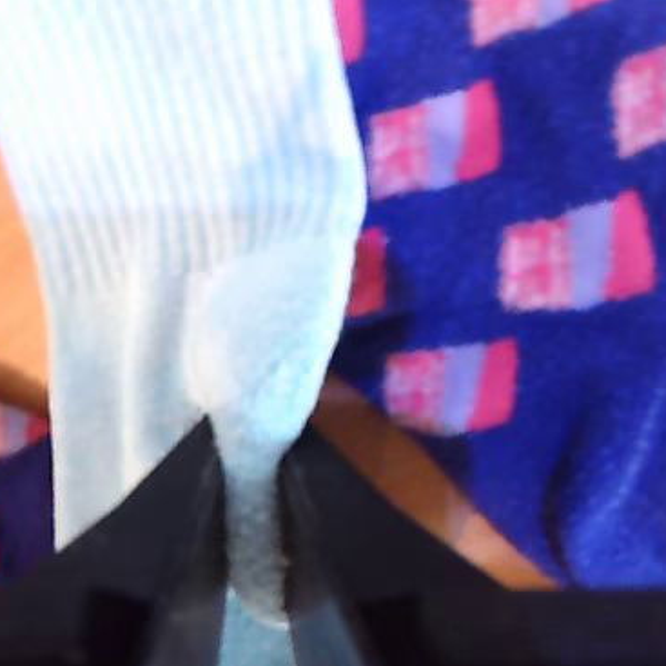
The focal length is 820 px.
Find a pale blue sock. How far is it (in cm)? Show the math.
Location: (160, 155)
Opposite edges: (35, 251), (366, 194)
Size in the image = √((366 - 35)² + (251 - 194)²) = 336 px
Physical size ≈ 6.0 cm
Depth = focal length · physical size / size in the image = 820 · 6.0 / 336 = 14.6 cm
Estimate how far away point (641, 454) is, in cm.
12.8
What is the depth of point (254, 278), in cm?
13.8
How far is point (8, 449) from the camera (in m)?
0.160
